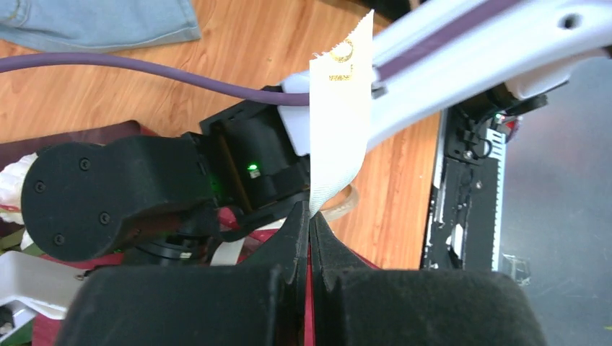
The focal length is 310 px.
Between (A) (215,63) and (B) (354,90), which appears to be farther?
(A) (215,63)

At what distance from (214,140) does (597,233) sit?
68.2 centimetres

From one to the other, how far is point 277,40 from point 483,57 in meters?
0.36

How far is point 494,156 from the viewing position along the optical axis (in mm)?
512

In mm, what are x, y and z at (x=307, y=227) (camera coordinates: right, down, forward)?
(-1, 19, 116)

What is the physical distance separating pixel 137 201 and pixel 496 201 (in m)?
0.52

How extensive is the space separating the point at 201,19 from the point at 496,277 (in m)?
0.47

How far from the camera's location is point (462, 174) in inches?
19.16

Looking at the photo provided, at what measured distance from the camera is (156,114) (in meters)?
0.38

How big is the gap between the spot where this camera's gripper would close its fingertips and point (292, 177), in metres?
0.04

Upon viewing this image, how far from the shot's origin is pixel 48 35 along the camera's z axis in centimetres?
34.9

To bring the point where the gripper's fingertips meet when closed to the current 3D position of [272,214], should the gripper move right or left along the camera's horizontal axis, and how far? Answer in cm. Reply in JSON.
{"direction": "left", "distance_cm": 2.5}

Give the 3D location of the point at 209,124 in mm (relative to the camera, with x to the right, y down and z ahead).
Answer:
(-69, -35, 211)

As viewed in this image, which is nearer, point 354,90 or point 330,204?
point 354,90

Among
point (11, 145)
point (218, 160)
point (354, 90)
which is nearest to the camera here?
point (354, 90)

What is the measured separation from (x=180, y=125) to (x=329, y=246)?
34.3cm

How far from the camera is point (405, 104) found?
0.493ft

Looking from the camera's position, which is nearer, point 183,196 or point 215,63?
point 183,196

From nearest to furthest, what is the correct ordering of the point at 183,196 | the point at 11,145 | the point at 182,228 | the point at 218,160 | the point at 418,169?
the point at 183,196 < the point at 182,228 < the point at 218,160 < the point at 11,145 < the point at 418,169

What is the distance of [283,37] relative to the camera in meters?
0.44

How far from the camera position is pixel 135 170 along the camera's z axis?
137mm

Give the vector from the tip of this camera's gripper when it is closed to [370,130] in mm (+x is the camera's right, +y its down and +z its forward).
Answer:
(31, -42, 10)

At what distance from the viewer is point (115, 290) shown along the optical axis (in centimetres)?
3.2

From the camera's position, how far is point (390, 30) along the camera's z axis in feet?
0.49

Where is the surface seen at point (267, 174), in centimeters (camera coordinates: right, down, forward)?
(-2.8, -0.1, 19.6)

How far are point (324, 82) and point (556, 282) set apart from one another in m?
0.60

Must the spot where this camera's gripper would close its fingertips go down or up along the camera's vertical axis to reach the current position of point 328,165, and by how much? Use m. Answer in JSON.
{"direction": "up", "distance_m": 0.023}
